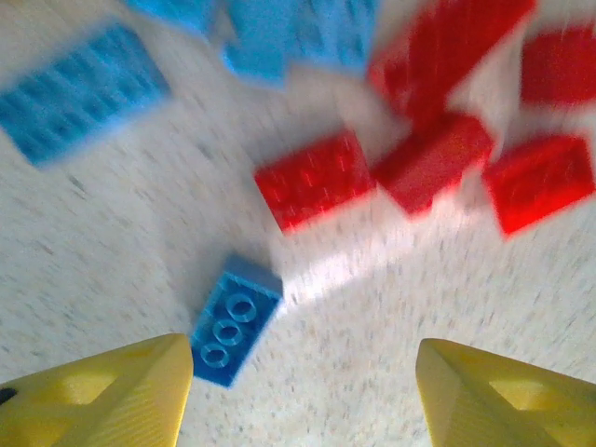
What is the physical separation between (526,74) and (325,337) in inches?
6.65

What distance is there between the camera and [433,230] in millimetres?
193

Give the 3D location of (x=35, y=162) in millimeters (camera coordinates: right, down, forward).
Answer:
(-108, -25, 148)

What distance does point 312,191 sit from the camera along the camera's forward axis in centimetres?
16.0

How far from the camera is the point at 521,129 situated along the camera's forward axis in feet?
0.582

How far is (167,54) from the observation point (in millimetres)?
155

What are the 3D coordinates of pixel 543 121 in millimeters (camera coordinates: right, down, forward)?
(121, -50, 177)

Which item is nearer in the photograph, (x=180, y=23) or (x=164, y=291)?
(x=180, y=23)

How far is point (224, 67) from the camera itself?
0.521 ft

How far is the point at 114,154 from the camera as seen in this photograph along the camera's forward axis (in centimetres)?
16.9

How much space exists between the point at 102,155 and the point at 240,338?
110 millimetres

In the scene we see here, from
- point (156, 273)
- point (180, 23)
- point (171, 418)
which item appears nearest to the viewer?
point (171, 418)

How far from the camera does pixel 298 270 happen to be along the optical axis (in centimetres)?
19.7

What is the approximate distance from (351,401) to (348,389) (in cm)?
1.1

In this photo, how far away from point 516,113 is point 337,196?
0.099m

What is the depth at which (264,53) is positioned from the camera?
130 millimetres

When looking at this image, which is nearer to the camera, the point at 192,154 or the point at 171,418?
the point at 171,418

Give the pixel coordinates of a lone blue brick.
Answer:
[235,321]
